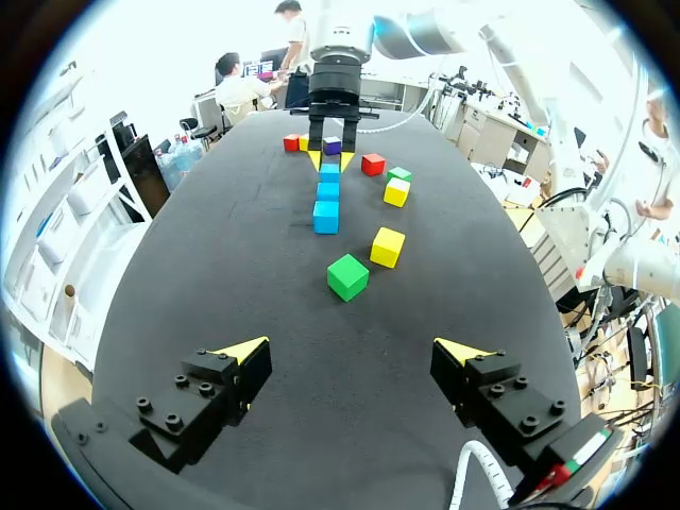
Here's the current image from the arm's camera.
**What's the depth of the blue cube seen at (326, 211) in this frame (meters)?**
0.272 meters

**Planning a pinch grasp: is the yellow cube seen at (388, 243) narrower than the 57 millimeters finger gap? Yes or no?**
yes

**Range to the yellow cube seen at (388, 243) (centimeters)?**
24.6 centimeters

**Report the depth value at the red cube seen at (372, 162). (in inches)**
14.3 inches

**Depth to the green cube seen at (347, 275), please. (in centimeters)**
21.7 centimeters

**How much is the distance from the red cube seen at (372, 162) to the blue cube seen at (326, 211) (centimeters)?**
15.9 centimeters

